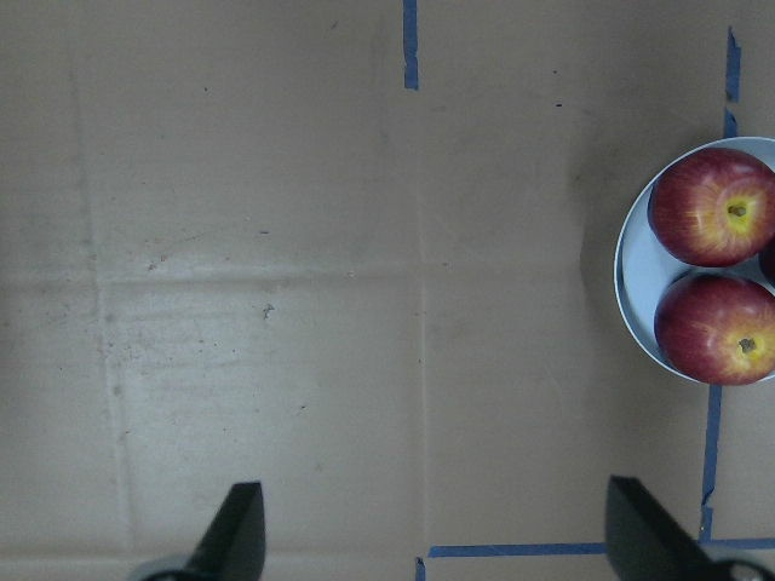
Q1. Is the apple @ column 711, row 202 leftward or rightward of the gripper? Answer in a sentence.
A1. The apple @ column 711, row 202 is positioned to the gripper's right.

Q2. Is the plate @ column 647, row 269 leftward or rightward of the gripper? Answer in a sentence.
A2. The plate @ column 647, row 269 is positioned to the gripper's right.

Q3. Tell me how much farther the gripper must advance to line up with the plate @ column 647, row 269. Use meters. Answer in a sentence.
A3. The plate @ column 647, row 269 lies ahead of the gripper tips, along the gripper axis, by 0.264 meters.

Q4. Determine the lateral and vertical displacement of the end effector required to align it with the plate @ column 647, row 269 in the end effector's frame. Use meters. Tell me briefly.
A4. Go 0.176 meters right and 0.048 meters up.

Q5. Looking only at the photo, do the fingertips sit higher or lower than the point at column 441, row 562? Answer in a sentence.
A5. The fingertips are higher in the photo.

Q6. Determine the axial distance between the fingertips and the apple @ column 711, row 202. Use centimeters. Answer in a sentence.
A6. Moving straight along its axis, the tool tip reaches the level of the apple @ column 711, row 202 after 20.2 centimeters.

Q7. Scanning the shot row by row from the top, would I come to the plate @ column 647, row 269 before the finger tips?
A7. Yes.

